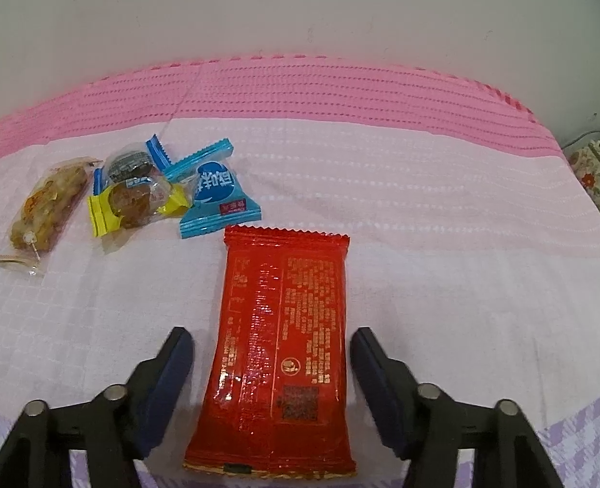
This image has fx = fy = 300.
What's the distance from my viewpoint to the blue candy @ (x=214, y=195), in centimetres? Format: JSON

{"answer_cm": 16.4}

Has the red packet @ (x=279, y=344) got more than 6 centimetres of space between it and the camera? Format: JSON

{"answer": true}

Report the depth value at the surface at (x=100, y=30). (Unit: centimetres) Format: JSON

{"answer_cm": 26.6}

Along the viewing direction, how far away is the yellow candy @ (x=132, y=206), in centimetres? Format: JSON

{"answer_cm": 15.7}

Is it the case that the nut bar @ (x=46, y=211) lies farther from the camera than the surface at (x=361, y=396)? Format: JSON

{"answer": true}

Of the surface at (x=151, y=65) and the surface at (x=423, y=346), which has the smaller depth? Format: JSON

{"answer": "surface at (x=423, y=346)"}

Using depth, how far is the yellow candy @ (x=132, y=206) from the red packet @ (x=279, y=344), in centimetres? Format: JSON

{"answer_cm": 11.9}

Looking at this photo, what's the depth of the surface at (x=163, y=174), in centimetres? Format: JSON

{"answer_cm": 17.7}

